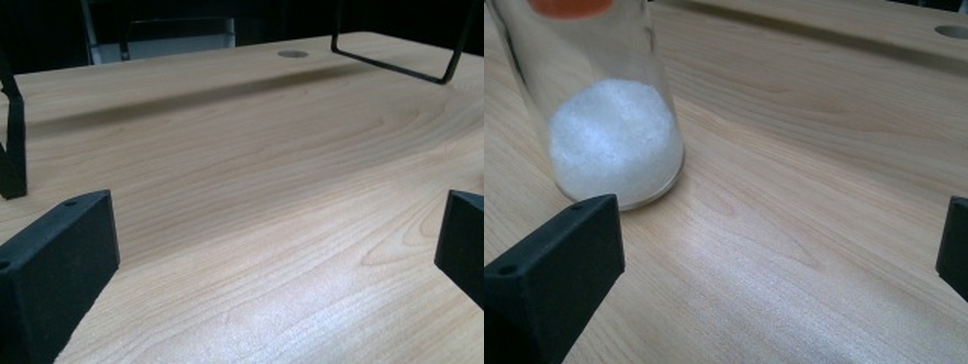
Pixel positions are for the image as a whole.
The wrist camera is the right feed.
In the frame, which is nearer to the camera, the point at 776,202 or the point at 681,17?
the point at 776,202

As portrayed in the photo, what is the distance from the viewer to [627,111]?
0.639 ft

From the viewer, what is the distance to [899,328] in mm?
160

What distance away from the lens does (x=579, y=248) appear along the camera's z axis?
7.4 centimetres

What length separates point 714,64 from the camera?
421 millimetres

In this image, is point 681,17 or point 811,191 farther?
point 681,17

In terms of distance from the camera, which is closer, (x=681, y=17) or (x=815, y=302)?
(x=815, y=302)

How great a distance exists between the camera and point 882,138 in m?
0.29

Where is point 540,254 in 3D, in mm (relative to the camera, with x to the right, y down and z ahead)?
(-34, 13, 63)

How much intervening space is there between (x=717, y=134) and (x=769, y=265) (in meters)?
0.14

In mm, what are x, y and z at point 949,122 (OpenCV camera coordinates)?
(222, -60, 310)

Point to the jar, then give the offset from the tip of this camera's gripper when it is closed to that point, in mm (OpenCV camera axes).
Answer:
(607,106), offset (-83, -49, 78)

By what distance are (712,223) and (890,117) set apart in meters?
0.22

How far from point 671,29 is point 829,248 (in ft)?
1.52

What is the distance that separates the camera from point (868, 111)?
32.7 cm

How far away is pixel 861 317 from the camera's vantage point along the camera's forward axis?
165 mm

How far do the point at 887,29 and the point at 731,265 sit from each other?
0.54 metres

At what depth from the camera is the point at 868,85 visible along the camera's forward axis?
0.37 metres
